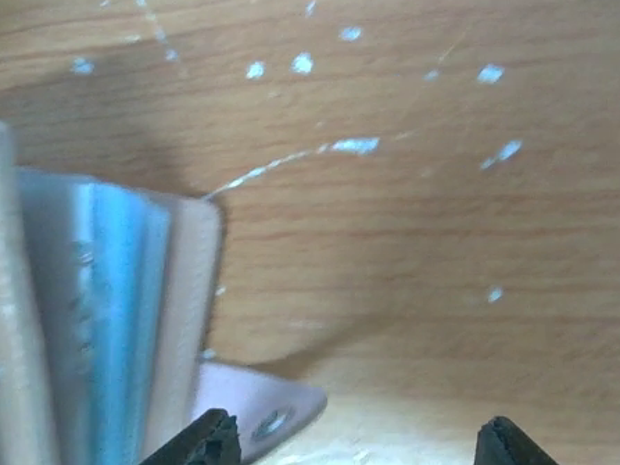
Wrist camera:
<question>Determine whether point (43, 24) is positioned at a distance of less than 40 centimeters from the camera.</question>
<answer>yes</answer>
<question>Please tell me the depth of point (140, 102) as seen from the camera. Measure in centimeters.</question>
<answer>15.0 centimeters</answer>
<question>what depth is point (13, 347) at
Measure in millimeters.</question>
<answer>118 millimeters</answer>
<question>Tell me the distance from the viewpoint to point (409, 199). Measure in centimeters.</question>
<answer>12.6 centimeters</answer>
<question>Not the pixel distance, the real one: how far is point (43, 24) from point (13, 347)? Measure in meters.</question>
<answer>0.094 meters</answer>
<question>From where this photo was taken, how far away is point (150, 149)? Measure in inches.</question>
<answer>5.9 inches</answer>
